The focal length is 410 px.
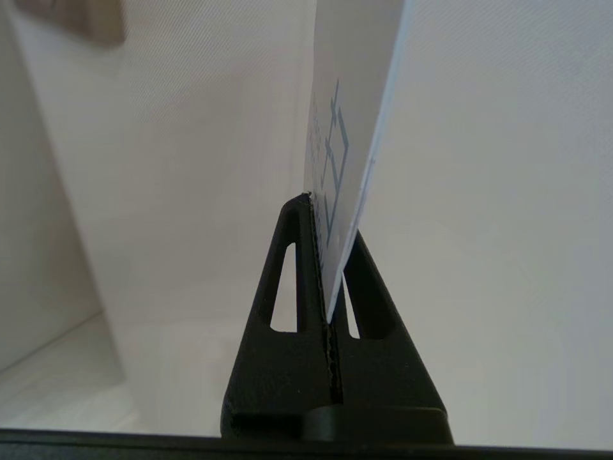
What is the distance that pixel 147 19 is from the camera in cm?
22.7

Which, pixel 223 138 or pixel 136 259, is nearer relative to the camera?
pixel 223 138

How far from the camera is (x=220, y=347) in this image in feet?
1.32

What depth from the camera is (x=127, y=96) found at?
0.27m

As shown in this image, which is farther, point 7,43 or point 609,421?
point 7,43

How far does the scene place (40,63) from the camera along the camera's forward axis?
0.945ft

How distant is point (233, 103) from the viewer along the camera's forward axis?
22.9 cm

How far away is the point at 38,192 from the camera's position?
700 millimetres

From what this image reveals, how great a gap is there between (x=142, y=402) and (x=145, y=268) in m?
0.42

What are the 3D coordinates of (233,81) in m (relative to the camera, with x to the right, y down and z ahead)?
(-0.041, -0.081, 0.222)

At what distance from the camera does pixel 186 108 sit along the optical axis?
0.25 metres

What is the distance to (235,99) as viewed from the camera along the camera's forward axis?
227 mm

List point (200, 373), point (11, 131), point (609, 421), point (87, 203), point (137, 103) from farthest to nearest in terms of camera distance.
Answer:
point (11, 131) → point (200, 373) → point (87, 203) → point (137, 103) → point (609, 421)

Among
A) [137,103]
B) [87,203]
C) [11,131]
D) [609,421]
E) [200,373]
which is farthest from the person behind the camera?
[11,131]

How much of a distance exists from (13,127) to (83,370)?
568 mm

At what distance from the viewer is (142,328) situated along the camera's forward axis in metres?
0.49

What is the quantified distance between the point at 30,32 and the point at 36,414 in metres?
0.86

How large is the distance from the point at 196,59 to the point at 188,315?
0.26m

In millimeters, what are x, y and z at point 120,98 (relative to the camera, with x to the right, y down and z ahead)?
(-129, -91, 273)

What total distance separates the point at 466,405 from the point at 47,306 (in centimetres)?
90.6

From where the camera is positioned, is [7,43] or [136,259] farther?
[7,43]

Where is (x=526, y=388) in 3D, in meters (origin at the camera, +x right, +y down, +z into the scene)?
(0.121, 0.088, 0.238)

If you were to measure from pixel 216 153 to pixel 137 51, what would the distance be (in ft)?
0.25
